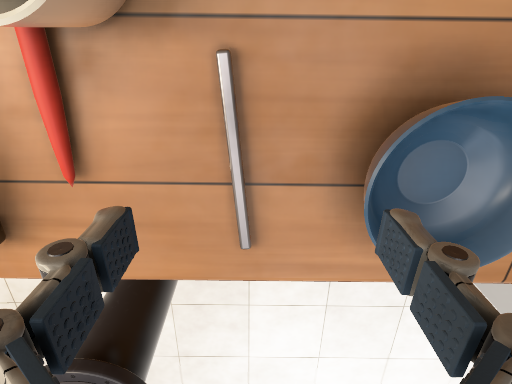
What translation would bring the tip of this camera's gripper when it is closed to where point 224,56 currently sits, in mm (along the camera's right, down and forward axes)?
(-21, -104, 66)

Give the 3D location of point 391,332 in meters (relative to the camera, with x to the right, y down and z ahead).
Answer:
(0.697, 0.723, 1.622)

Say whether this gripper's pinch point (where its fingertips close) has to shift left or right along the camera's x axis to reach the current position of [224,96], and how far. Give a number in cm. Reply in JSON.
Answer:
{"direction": "left", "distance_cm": 2.2}

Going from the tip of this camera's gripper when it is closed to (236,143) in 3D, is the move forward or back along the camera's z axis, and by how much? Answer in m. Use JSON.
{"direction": "forward", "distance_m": 0.092}

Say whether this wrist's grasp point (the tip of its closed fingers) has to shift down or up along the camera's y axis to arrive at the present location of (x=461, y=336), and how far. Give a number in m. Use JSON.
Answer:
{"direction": "down", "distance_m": 0.023}

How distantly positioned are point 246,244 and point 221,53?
151mm

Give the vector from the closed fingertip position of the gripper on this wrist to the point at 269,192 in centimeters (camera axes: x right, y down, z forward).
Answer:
(1.0, -1.6, 11.8)

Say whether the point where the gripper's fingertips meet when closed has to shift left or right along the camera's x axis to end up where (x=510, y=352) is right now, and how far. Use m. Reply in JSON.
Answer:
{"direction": "right", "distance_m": 0.059}

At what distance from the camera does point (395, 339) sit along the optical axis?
1.645 m

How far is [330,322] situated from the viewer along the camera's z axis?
1591mm

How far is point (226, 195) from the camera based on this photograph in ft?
0.849

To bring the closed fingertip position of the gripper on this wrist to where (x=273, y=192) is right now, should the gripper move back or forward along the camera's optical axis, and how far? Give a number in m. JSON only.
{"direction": "forward", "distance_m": 0.118}

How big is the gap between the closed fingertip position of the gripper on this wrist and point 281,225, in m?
0.135

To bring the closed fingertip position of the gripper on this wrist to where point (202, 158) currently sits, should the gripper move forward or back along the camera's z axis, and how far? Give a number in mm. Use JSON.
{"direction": "forward", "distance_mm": 106}

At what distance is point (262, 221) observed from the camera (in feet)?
0.885

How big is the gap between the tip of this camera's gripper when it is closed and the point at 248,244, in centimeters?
13.5

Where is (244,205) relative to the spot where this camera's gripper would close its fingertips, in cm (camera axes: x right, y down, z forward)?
(-1.0, -0.5, 11.5)

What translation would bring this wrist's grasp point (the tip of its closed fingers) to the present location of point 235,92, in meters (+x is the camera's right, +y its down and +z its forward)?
(-0.015, -0.087, 0.084)
